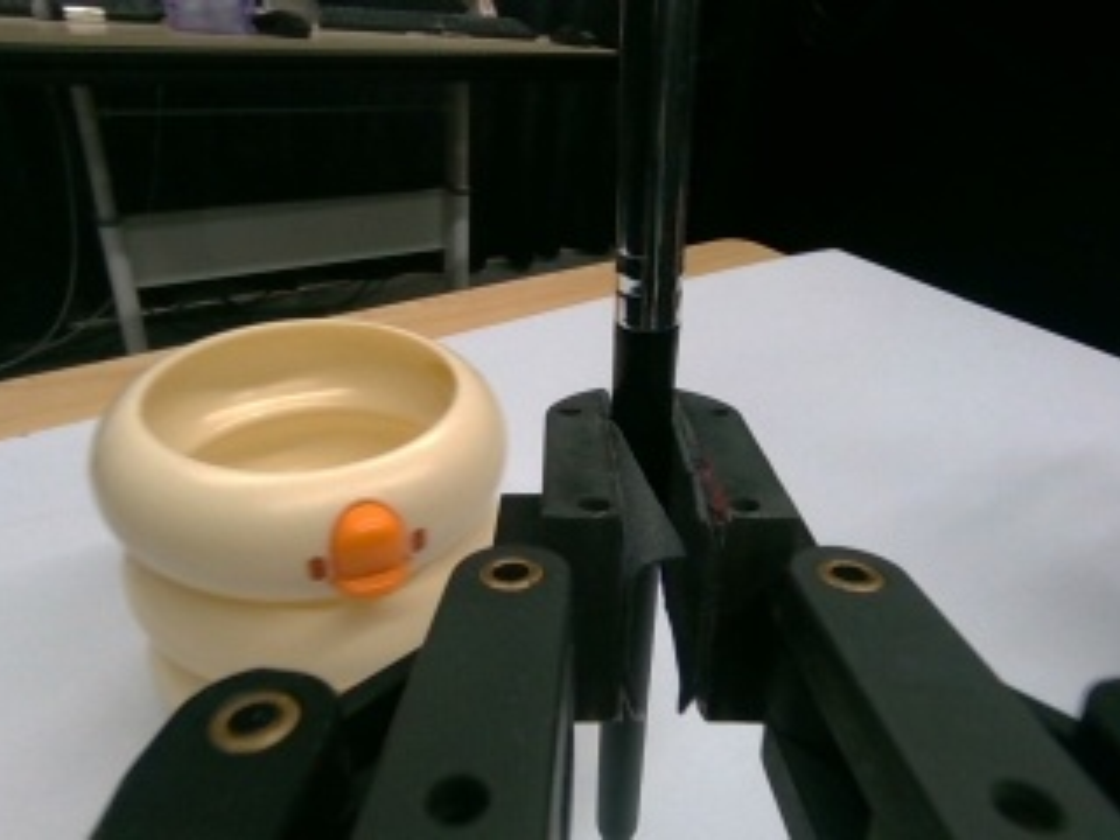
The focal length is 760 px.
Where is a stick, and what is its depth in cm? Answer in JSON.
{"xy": [656, 159], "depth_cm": 7.5}
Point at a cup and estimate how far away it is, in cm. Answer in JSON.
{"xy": [299, 488], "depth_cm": 16.4}
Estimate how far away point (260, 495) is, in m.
0.162
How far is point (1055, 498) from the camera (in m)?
0.359
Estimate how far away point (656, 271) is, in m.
0.080
